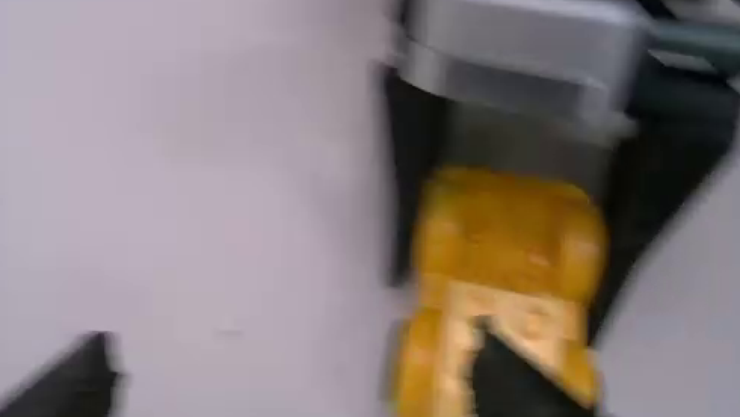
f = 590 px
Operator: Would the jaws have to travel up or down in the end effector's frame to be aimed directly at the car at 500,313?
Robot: down
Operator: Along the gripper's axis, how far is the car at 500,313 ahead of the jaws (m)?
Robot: 0.059
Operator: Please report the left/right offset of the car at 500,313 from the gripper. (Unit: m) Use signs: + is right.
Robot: 0.060
